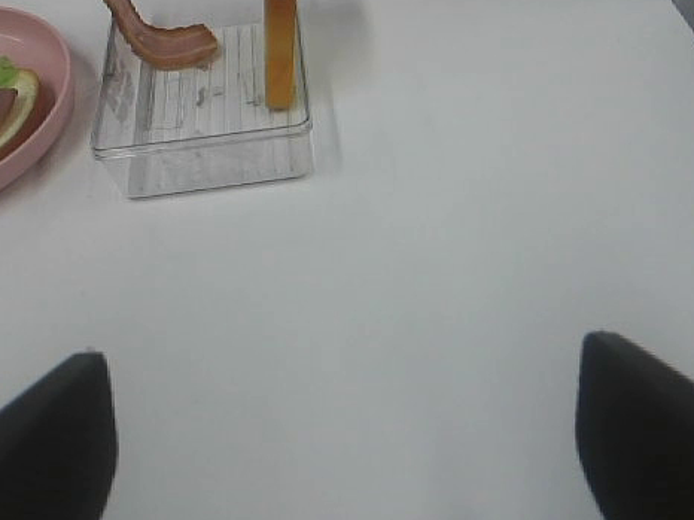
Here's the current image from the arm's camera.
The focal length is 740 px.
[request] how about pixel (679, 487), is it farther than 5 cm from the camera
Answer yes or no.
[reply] yes
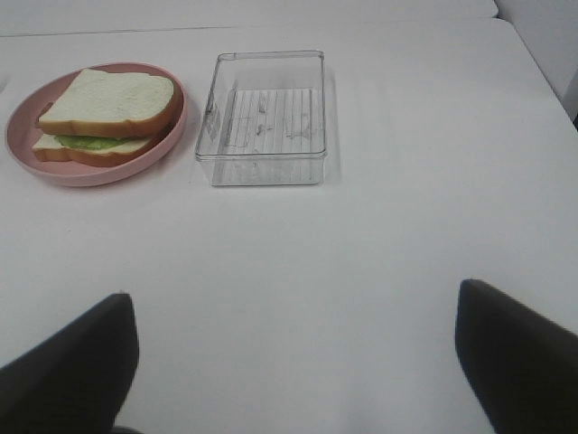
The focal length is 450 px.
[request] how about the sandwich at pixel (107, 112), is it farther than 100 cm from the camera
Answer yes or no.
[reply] no
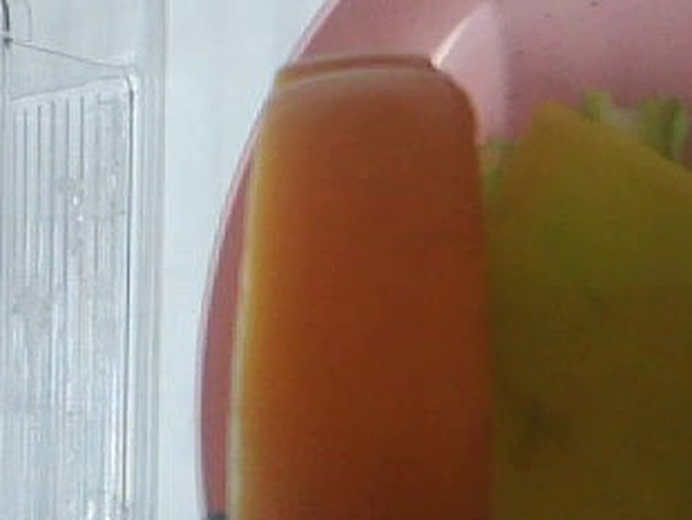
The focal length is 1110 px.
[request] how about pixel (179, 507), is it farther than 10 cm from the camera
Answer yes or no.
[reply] yes
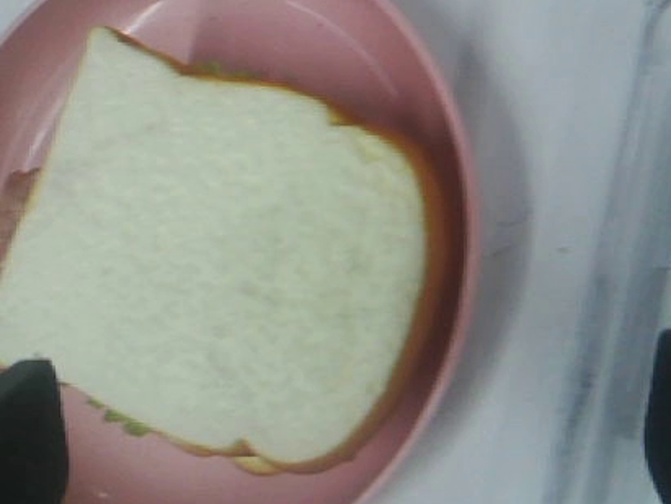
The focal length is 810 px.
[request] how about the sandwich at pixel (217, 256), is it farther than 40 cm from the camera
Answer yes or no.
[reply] no
